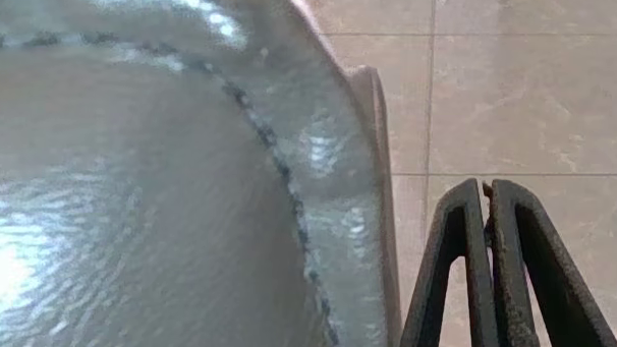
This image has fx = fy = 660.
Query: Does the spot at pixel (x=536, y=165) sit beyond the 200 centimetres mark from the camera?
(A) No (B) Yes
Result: A
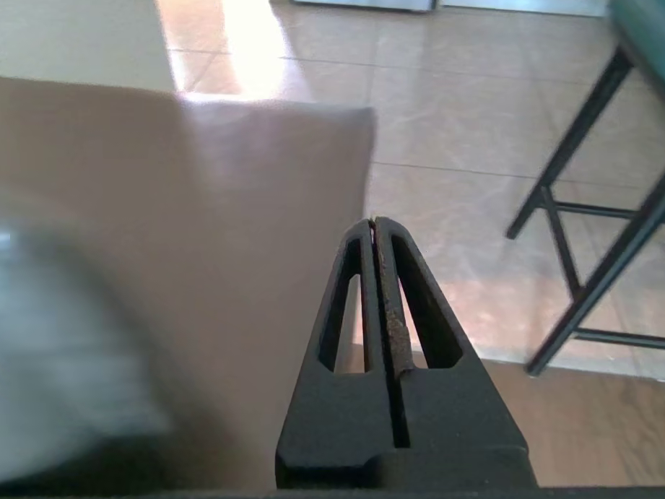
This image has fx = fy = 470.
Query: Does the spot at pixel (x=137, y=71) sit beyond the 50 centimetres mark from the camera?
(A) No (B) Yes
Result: B
